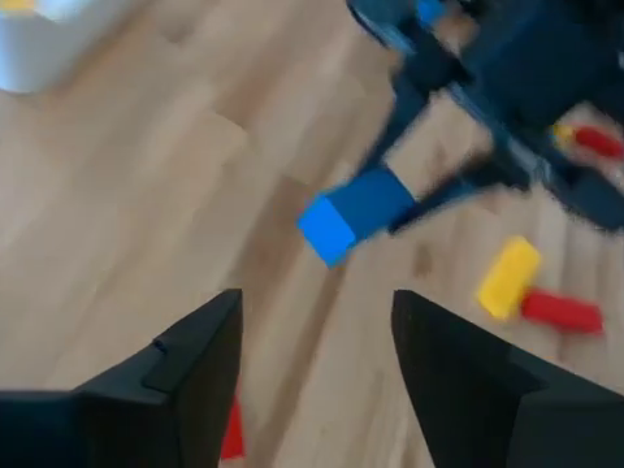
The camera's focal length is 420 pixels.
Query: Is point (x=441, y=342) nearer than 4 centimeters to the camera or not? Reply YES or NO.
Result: NO.
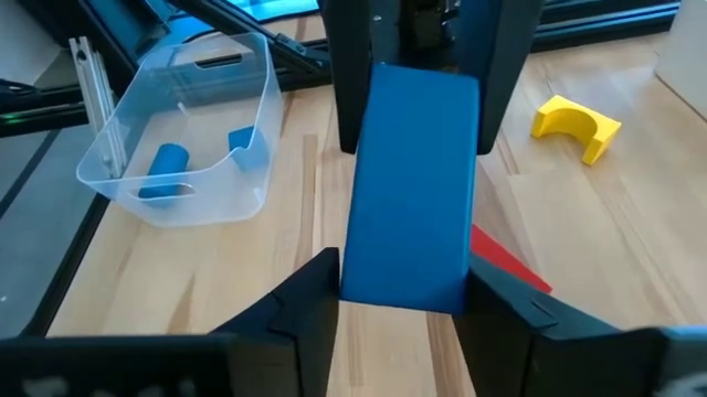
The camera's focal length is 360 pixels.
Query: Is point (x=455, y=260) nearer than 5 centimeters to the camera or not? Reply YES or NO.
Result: NO.
